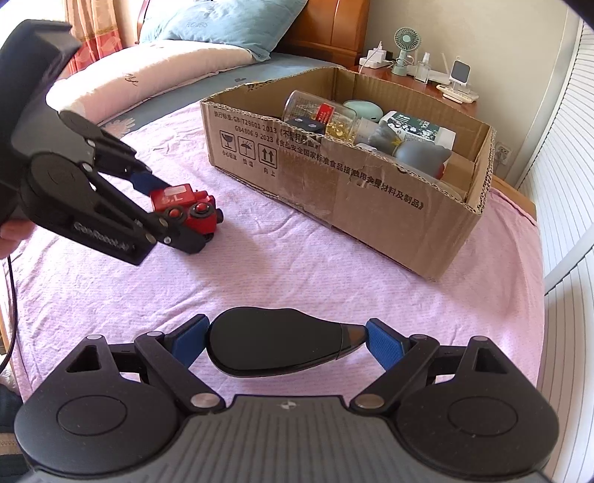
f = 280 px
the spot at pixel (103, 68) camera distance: 61 cm
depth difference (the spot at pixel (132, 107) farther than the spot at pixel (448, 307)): 42 cm
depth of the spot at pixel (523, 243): 24 cm
